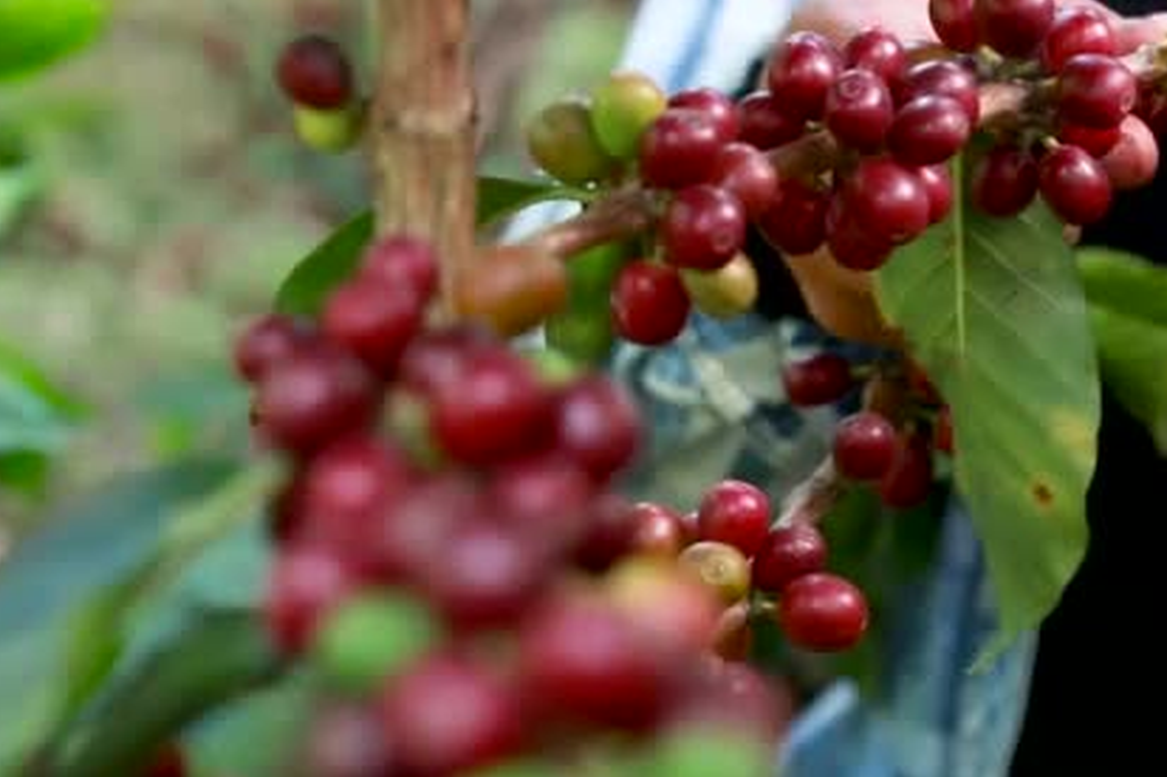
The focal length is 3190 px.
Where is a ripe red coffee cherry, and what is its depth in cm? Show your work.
Position in the image: (591, 665)
Edge pixels: (526, 623), (662, 710)
Span in the image = sqrt((662 - 526)**2 + (710 - 623)**2) = 161 px
Physical span ~ 1.5 cm
Depth = focal length * physical span / span in the image = 3190 * 1.5 / 161 = 29.7 cm
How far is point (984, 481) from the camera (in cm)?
50.0
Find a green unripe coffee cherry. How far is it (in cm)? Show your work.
Position in the image: (374, 639)
Edge pixels: (317, 665), (430, 611)
Span in the image = sqrt((430 - 317)**2 + (665 - 611)**2) = 125 px
Physical span ~ 1.2 cm
Depth = focal length * physical span / span in the image = 3190 * 1.2 / 125 = 30.6 cm
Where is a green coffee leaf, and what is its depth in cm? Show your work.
Position in the image: (1010, 391)
Edge pixels: (959, 165), (1049, 611)
Span in the image = sqrt((1049 - 959)**2 + (611 - 165)**2) = 455 px
Physical span ~ 7.1 cm
Depth = focal length * physical span / span in the image = 3190 * 7.1 / 455 = 49.8 cm
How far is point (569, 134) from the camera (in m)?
0.43
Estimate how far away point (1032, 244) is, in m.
0.50
